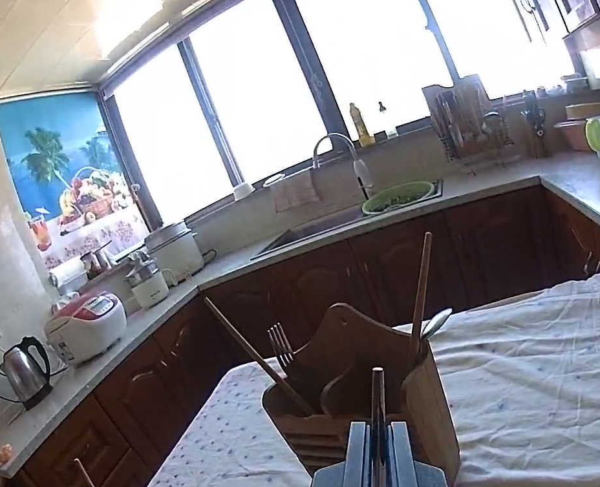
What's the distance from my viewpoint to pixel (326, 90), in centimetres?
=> About 200.7 centimetres.
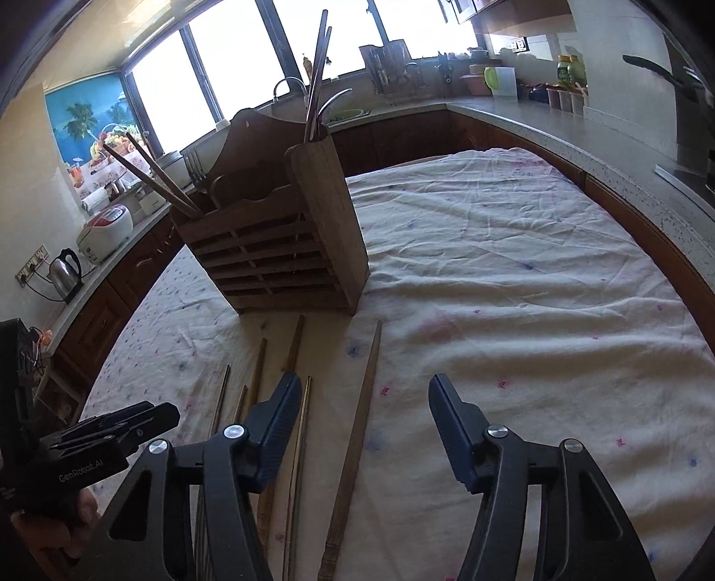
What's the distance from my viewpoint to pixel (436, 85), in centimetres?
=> About 110.8 centimetres.
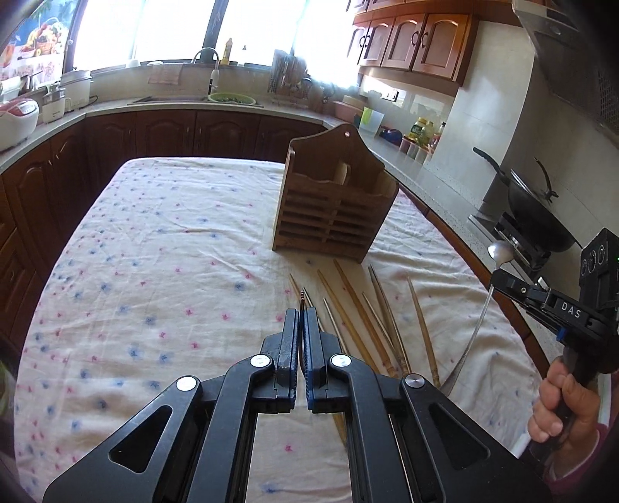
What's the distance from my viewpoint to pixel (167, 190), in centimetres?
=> About 38.8 centimetres.
